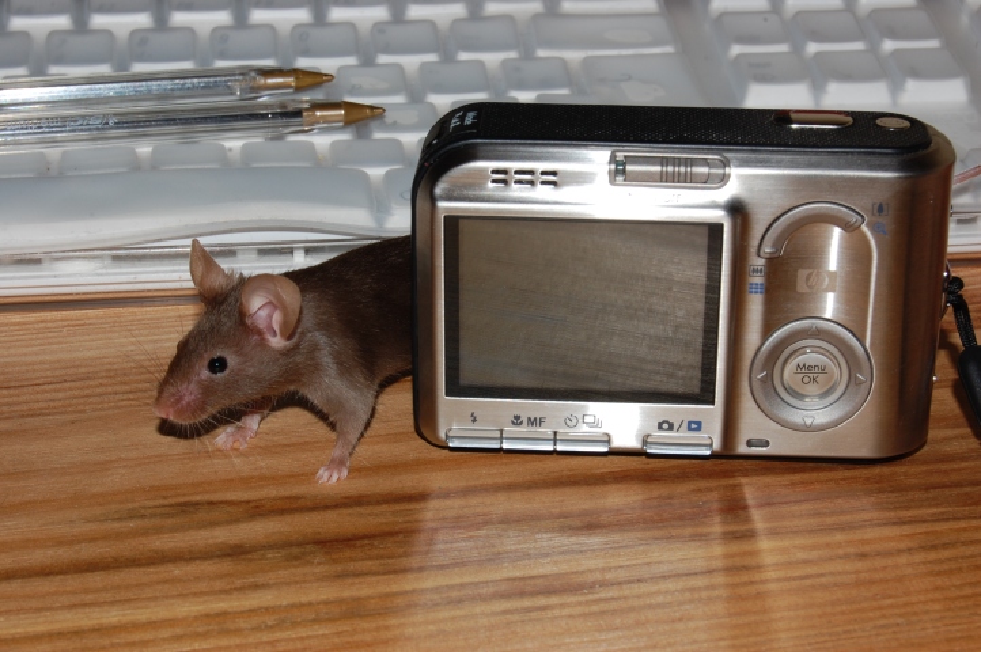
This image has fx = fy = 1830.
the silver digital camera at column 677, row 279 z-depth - 31.7 cm
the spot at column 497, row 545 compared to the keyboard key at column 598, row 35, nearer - the spot at column 497, row 545
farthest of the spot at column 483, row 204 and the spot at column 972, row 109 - the spot at column 972, row 109
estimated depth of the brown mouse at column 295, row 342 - 36.1 cm
